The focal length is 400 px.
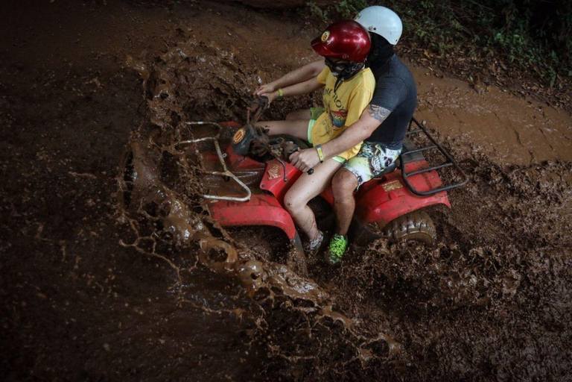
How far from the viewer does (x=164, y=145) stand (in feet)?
10.3

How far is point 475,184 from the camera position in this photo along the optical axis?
17.4ft

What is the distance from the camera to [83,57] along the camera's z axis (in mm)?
4906

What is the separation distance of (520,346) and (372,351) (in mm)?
1645

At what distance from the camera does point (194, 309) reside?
3.00m

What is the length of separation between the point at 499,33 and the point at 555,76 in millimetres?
1288

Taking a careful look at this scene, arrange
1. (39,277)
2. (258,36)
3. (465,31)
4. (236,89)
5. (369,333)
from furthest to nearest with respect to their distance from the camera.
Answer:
(465,31) > (258,36) > (236,89) > (369,333) > (39,277)

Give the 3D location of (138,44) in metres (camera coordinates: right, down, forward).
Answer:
(-1.93, -1.92, 5.24)

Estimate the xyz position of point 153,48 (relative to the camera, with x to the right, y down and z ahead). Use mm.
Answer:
(-1747, -1874, 5246)

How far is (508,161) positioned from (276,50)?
3.73 metres

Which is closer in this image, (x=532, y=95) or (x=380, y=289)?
(x=380, y=289)

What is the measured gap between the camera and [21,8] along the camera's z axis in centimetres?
504

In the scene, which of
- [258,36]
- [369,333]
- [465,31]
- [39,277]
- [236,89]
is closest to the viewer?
[39,277]

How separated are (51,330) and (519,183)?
18.3 ft

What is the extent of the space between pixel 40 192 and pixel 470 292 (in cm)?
407

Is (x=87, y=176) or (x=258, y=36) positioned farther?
(x=258, y=36)

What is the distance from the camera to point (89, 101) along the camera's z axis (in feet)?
14.5

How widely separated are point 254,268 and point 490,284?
2.68 meters

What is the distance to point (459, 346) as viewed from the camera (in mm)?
3775

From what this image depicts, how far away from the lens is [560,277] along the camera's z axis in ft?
15.0

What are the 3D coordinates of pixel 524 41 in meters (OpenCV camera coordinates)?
(4.54, -2.84, 7.60)

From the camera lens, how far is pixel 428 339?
12.3 ft
